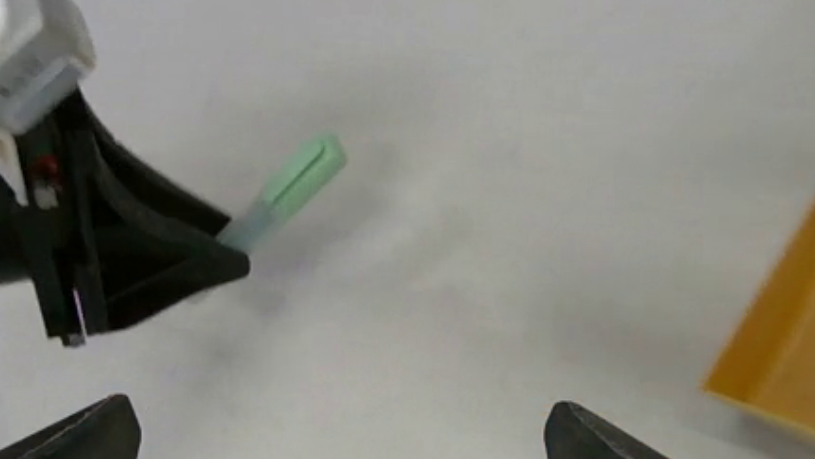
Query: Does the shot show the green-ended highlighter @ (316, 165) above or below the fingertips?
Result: In the shot, the green-ended highlighter @ (316, 165) is above the fingertips.
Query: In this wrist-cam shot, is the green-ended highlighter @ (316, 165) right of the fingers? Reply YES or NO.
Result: NO
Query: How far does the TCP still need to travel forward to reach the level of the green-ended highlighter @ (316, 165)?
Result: Still 203 millimeters.
